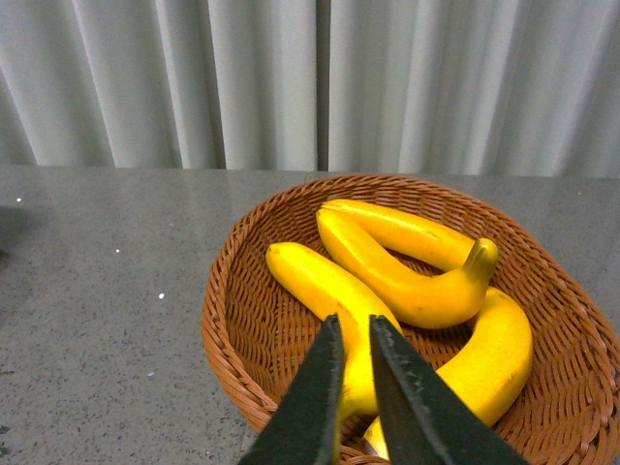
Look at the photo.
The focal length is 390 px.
camera distance difference the point at (425, 51) vs the point at (363, 228) (metres): 0.154
point-to-point distance the point at (400, 356)–the point at (499, 124) (metres): 0.616
depth to the point at (396, 82) (metres): 0.593
depth at the point at (400, 356) (metres): 0.081
